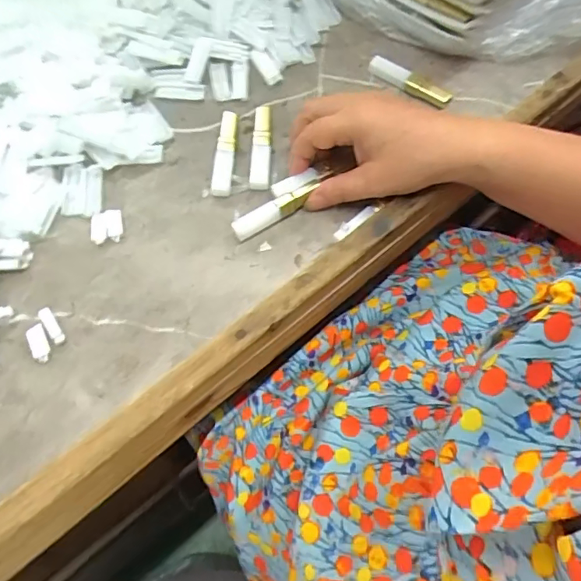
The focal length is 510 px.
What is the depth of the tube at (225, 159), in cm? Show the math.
Edges: (229, 111), (219, 197)
Real size ≈ 6.8 cm
Apparent size = √((229 - 219)² + (197 - 111)²) = 87 px
Depth = focal length × real size / apparent size = 510 × 6.8 / 87 = 39.9 cm
